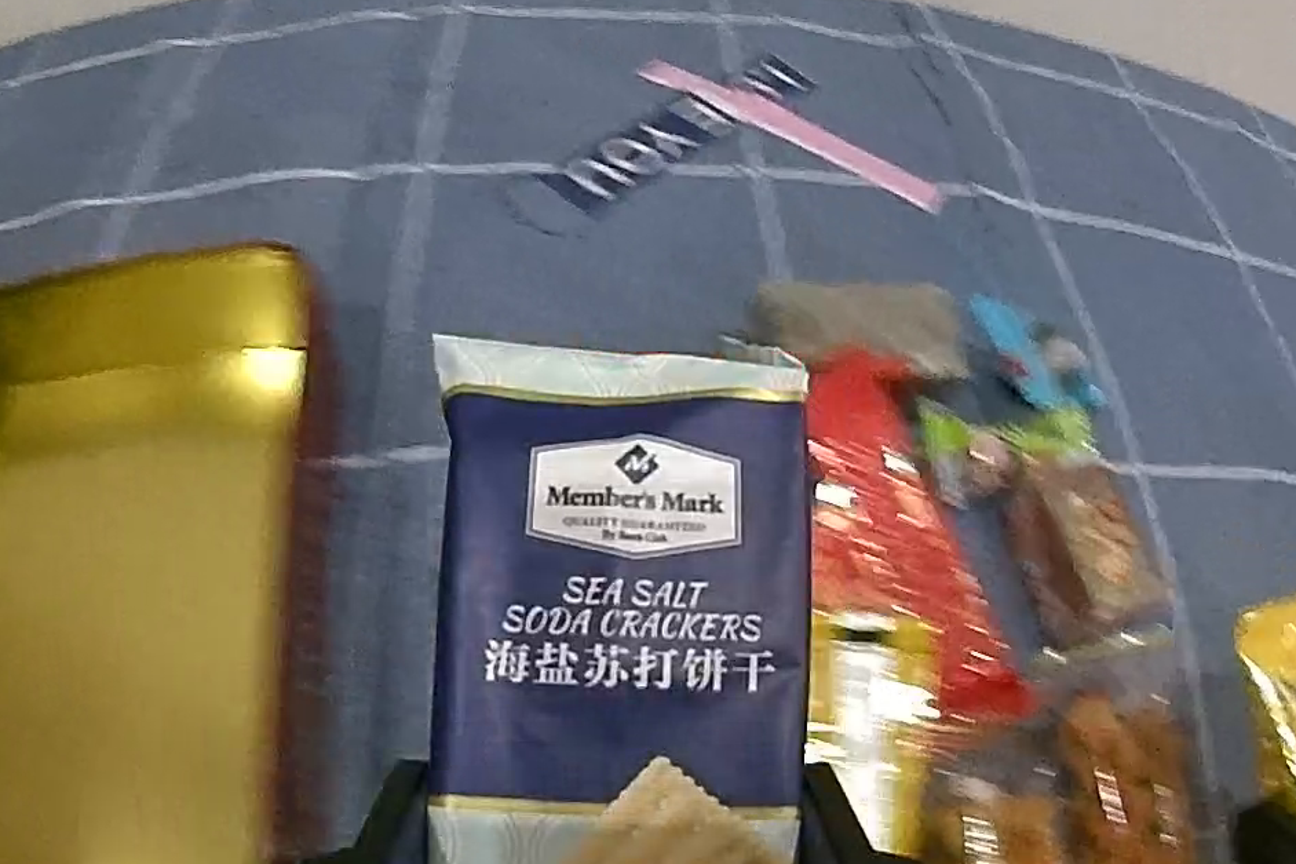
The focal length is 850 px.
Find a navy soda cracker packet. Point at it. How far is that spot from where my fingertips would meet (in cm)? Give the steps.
Where the fingertips would meet: pixel (609, 772), depth ~ 13.1 cm
Navy soda cracker packet: pixel (621, 637), depth ~ 11.0 cm
Ahead = object depth - fingertip depth = 11.0 - 13.1 = -2.1 cm
Right of the fingertips ~ 0.2 cm
Down from the fingertips ~ -2.4 cm
Distance = sqrt(ahead**2 + right**2 + down**2) = sqrt((-2.1)**2 + 0.2**2 + (-2.4)**2) = 3.2 cm
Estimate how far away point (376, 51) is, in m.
0.324
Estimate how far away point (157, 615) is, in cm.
21.2
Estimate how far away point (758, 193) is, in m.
0.292
